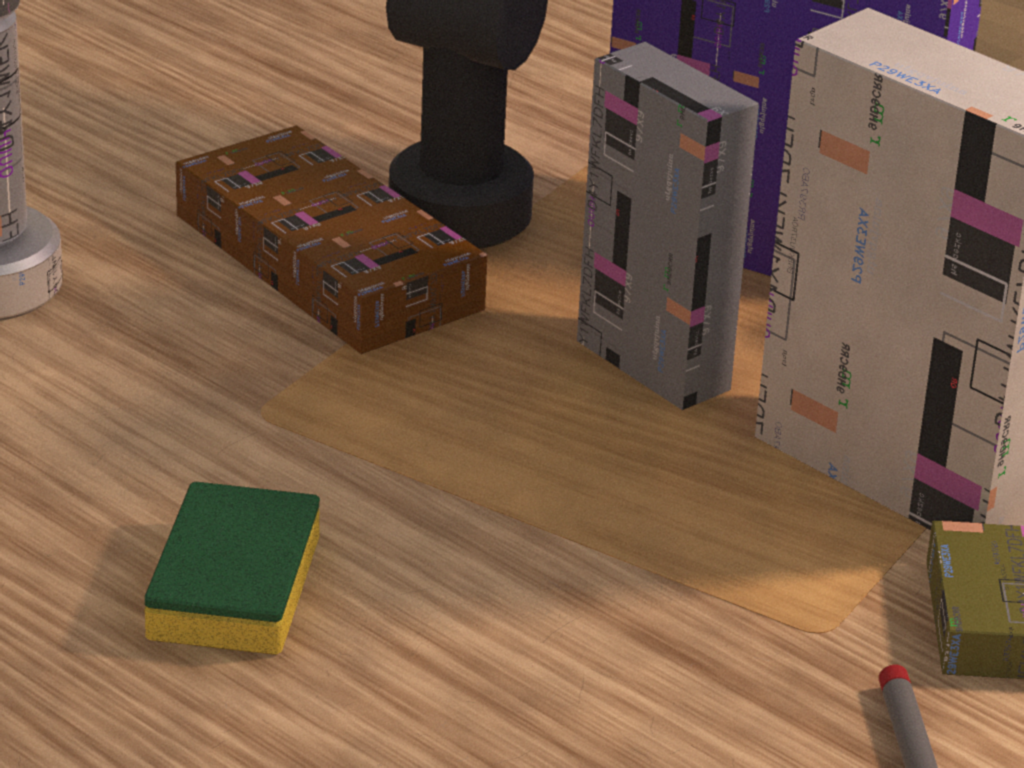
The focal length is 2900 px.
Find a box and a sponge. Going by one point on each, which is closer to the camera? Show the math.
Box: pixel (331, 238), depth ~ 162.5 cm
Sponge: pixel (233, 568), depth ~ 137.6 cm
Compare the depths: 137.6 < 162.5
Closer to the camera: sponge
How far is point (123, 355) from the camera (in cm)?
158.2
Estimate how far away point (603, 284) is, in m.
1.58
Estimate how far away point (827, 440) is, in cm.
150.0
